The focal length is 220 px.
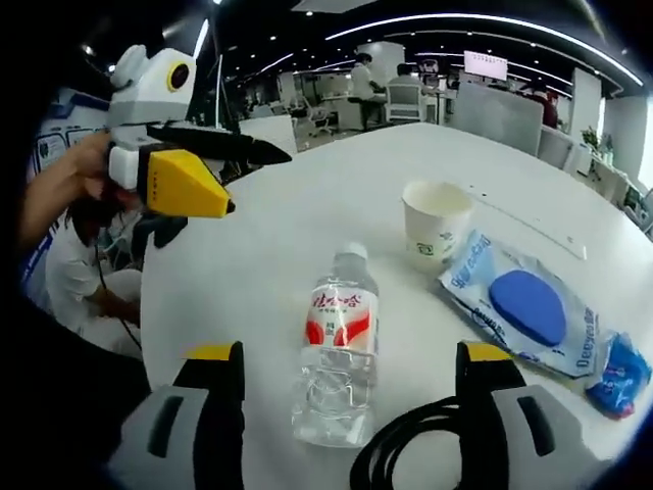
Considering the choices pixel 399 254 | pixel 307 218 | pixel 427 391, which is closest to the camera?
pixel 427 391

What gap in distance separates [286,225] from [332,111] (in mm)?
4614

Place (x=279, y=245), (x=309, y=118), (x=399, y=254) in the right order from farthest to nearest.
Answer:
(x=309, y=118) > (x=279, y=245) > (x=399, y=254)

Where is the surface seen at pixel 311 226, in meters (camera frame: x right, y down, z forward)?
(-0.048, -0.035, 0.321)

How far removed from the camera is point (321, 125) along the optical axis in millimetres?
3993

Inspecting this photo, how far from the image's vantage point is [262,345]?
18.5cm

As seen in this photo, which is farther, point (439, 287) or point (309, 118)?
point (309, 118)

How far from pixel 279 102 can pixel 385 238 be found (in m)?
5.884

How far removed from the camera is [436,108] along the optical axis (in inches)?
100.55

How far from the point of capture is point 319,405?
0.113m

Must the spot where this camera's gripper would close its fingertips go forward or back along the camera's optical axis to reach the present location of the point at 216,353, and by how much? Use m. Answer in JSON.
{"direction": "back", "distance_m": 0.050}

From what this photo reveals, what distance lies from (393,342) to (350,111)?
441.4 cm

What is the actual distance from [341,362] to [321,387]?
2.2 cm

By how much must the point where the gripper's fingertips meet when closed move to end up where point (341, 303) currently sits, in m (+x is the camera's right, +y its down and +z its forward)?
(-0.013, -0.015, 0.028)

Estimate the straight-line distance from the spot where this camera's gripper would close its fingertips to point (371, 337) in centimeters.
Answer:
1.6

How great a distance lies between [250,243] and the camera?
30.7 centimetres

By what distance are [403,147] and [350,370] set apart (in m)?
0.621

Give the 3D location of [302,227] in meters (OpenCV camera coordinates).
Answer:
(-0.063, -0.033, 0.322)

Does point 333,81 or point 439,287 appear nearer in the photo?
point 439,287

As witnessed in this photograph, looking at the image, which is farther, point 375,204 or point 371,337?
point 375,204

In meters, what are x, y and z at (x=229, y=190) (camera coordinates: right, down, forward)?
(-0.296, -0.151, 0.484)

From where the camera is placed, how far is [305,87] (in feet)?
14.296

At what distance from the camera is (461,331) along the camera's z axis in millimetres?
174

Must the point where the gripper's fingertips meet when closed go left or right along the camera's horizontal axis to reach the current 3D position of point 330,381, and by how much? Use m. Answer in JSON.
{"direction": "left", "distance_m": 0.020}

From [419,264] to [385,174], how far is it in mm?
276

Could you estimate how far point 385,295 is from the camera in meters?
0.217

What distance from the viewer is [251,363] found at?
0.171 meters
